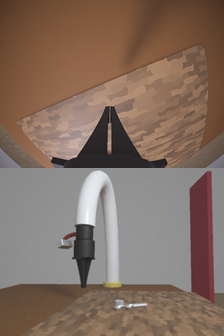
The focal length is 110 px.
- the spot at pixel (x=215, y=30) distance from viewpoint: 13.4 cm
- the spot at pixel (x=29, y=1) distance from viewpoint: 12.3 cm
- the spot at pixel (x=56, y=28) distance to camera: 14.6 cm
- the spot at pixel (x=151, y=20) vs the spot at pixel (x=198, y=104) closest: The spot at pixel (x=151, y=20)
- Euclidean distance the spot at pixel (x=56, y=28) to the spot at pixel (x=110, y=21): 8.9 cm
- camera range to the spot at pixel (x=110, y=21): 14.4 cm
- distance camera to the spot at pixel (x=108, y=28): 14.8 cm
